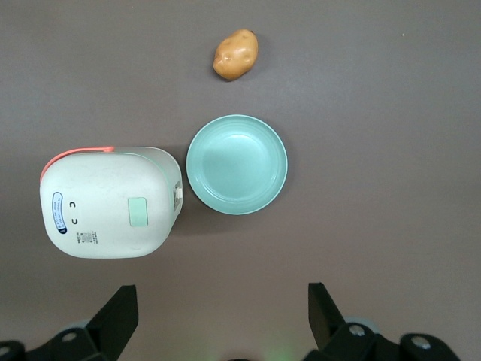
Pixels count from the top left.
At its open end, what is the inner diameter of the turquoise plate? 18.5 cm
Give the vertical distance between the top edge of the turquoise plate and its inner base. 1.5 cm
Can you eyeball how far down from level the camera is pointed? 79 degrees
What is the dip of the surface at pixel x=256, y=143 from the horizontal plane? 7 degrees
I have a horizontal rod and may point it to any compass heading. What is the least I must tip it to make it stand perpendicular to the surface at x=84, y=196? 88 degrees
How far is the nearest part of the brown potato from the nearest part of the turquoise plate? 6.3 cm
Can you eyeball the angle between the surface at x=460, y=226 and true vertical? 90 degrees
